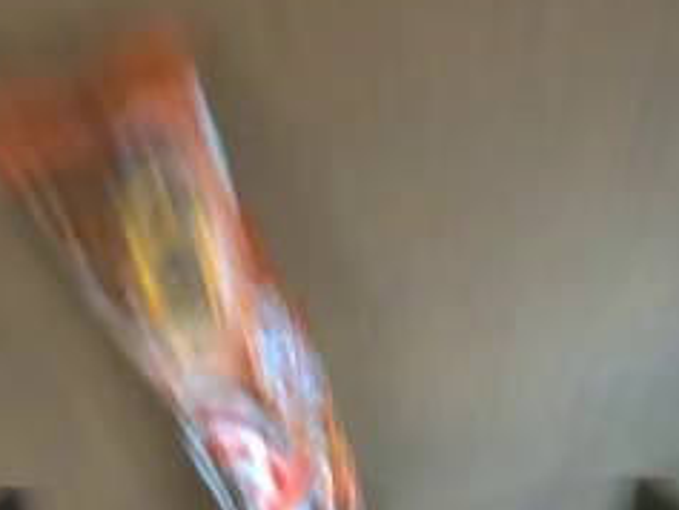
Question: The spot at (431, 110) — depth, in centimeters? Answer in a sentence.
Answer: The depth is 23.3 centimeters.

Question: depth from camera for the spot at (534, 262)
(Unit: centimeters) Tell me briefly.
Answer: 24.0 centimeters, roughly.

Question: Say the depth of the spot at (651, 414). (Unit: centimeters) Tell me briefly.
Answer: Maybe 24.8 centimeters.

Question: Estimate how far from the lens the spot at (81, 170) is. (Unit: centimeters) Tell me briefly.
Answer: Approximately 21.4 centimeters.

